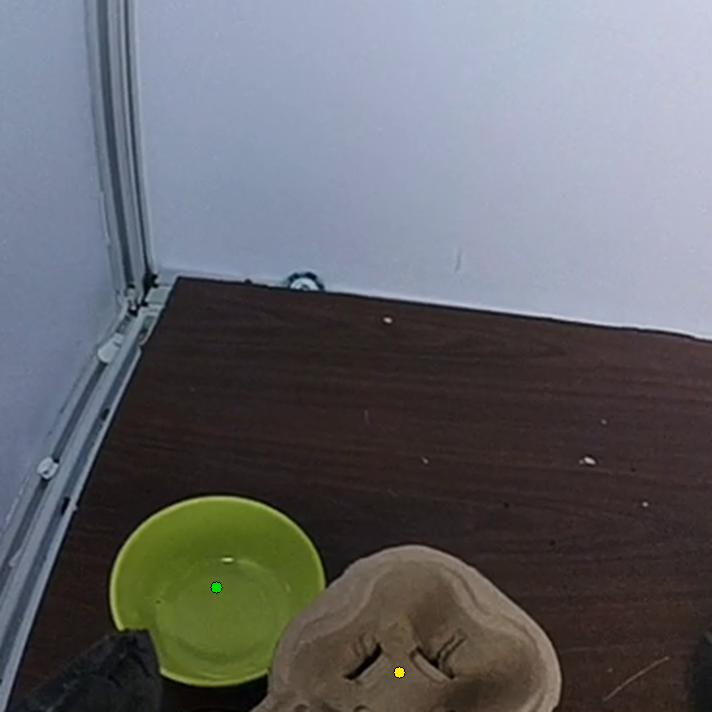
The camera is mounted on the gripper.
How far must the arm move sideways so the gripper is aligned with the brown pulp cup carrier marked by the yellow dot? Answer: 11 mm left
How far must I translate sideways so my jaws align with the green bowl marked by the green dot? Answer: 119 mm left
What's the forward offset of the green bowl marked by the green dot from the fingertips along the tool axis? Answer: Approximately 187 mm
